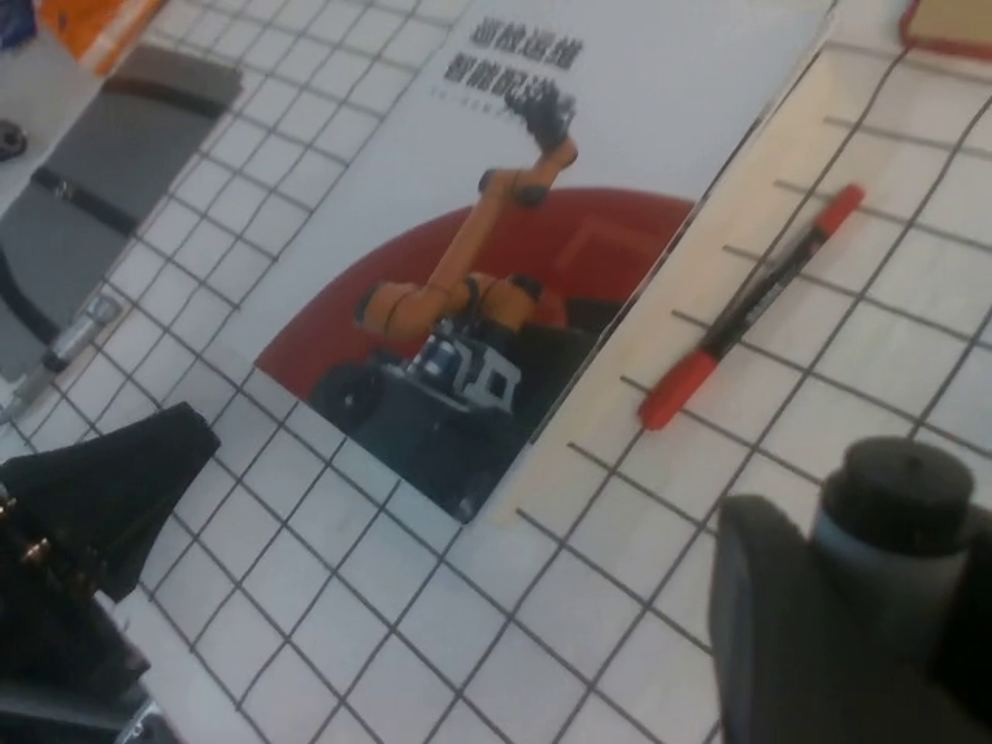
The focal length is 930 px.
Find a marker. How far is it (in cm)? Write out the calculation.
Pixel: (673, 391)
Edge pixels: (643, 425), (853, 185)
Apparent size = sqrt((853 - 643)^2 + (425 - 185)^2) = 319 px
Physical size ≈ 14.2 cm
Depth = focal length * physical size / apparent size = 930 * 14.2 / 319 = 41.4 cm
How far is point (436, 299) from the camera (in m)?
0.458
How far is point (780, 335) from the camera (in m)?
0.408
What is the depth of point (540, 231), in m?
0.447
